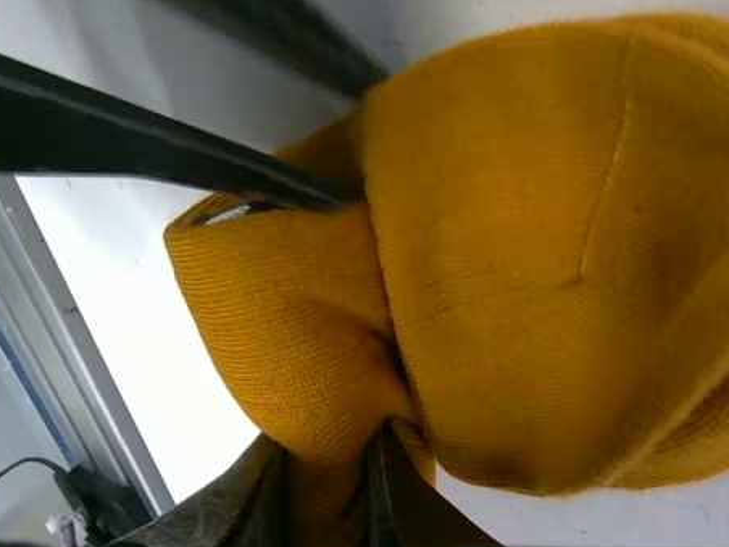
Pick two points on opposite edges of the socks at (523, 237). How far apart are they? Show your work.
Physical span ≈ 7.5 cm
Endpoints: (437, 54), (643, 489)
Span in pixels = √((643 − 437)² + (489 − 54)²) = 481 px
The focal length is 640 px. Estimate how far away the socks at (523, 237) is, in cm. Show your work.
Distance = focal length × physical span / span in pixels = 640 × 7.5 / 481 = 10.0 cm
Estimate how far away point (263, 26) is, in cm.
8.8
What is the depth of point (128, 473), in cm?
29.9
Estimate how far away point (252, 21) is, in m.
0.087
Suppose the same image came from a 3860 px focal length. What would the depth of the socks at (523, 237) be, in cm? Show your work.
Distance = focal length × physical span / span in pixels = 3860 × 7.5 / 481 = 60.2 cm
